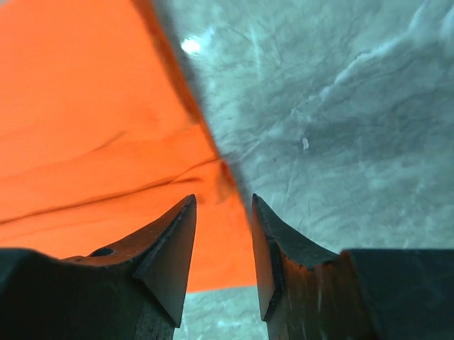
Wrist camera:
end effector tip to the orange cloth at (x=106, y=142) distance: 8.7 centimetres
